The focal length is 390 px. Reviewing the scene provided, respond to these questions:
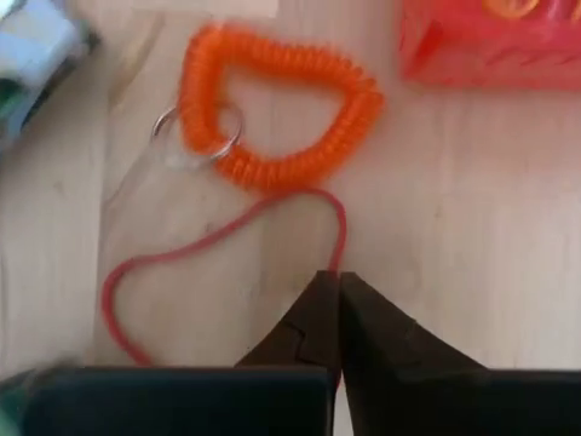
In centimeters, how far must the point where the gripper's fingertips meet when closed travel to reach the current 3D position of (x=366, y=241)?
1.5

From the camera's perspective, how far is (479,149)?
0.113m

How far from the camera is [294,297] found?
0.113 m

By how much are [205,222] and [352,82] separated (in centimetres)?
5.6

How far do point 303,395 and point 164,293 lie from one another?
0.088 m

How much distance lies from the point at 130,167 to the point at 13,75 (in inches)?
1.32

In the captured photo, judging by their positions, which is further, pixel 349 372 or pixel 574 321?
pixel 574 321

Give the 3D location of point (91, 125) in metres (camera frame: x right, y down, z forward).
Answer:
(-0.056, -0.026, 0.114)

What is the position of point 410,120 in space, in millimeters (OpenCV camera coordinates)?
(35, -28, 113)

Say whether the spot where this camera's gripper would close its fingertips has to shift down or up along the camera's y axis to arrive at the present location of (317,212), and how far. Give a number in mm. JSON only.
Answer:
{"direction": "up", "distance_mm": 21}

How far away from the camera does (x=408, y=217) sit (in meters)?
0.113

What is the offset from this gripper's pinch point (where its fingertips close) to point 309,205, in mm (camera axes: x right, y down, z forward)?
(-9, -23, 4)

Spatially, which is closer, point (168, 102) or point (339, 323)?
point (339, 323)

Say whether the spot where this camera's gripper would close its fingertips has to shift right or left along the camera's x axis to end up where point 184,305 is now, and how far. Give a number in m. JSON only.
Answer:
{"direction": "left", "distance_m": 0.044}

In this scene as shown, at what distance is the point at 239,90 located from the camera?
0.368 ft

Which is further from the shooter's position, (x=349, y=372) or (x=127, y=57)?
(x=127, y=57)

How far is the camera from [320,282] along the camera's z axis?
0.096 m

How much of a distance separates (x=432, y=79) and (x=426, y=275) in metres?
0.056

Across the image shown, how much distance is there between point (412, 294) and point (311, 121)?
58 millimetres

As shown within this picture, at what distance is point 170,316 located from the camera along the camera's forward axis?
113 millimetres

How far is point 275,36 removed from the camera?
113 mm

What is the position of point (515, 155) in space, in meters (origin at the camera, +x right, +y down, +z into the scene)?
(0.066, -0.018, 0.113)

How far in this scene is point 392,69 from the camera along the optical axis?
0.113 meters

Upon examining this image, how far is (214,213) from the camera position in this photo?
11.3 centimetres
